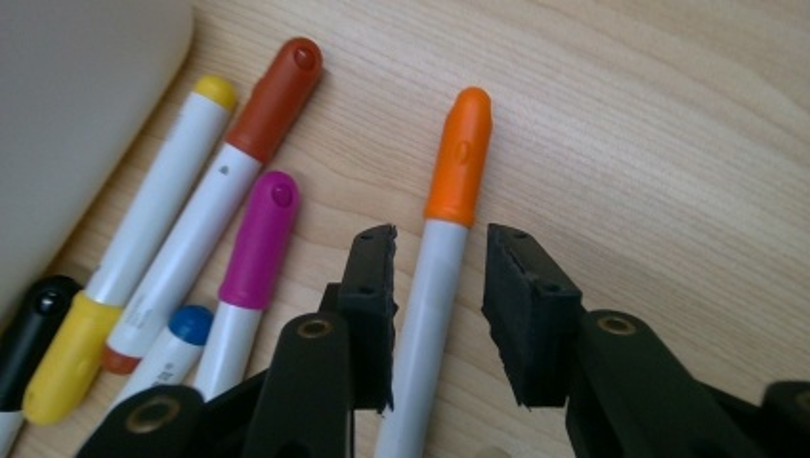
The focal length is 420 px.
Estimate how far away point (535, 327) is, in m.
0.072
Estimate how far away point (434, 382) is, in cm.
13.3
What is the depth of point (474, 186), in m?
0.137
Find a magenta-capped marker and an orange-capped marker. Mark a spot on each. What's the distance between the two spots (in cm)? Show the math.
Magenta-capped marker: at (251, 250), depth ≈ 13.8 cm
Orange-capped marker: at (449, 229), depth ≈ 13.5 cm
Offset in the image plane ≈ 6.6 cm
Depth offset = 13.8 - 13.5 = 0.3 cm
Distance = √(offset in the image plane² + depth offset²) = √(6.6² + 0.3²) = 6.6 cm
